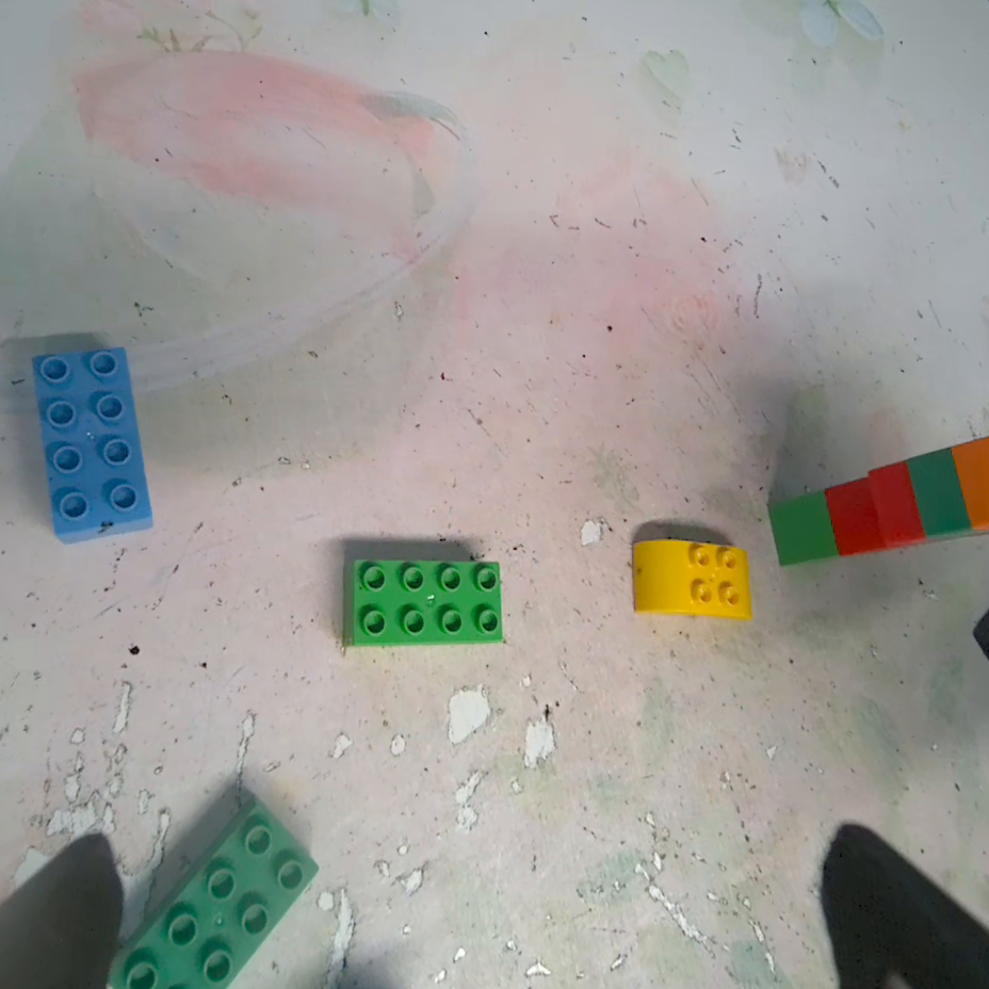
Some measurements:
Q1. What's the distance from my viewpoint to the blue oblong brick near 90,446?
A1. The blue oblong brick near 90,446 sits about 0.261 m away.

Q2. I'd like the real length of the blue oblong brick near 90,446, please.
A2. Around 0.064 m long.

